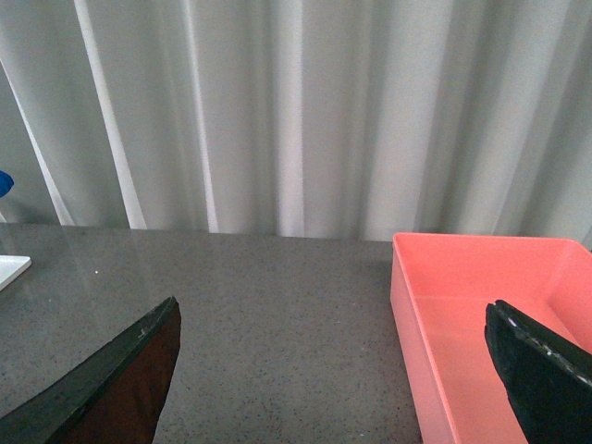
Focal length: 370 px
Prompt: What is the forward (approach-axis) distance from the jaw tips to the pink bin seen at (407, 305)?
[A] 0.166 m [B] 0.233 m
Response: B

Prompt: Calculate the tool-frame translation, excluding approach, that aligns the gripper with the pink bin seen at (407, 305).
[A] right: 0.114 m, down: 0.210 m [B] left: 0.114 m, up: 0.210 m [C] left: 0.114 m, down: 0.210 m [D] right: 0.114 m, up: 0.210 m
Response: A

